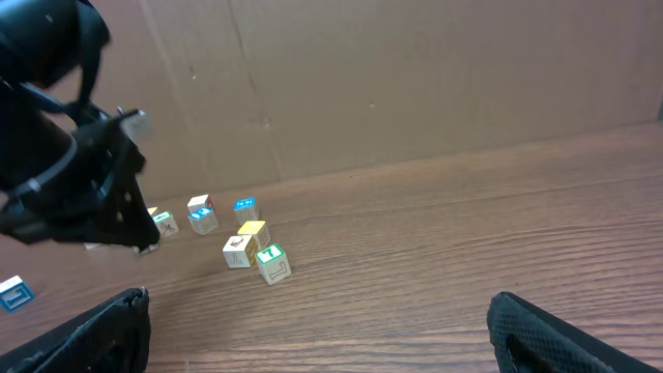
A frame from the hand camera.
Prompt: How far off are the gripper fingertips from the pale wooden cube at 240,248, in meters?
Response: About 0.340m from the pale wooden cube at 240,248.

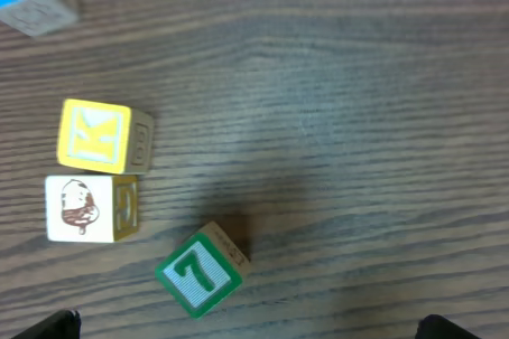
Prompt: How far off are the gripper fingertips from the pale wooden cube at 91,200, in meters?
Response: About 0.102m from the pale wooden cube at 91,200.

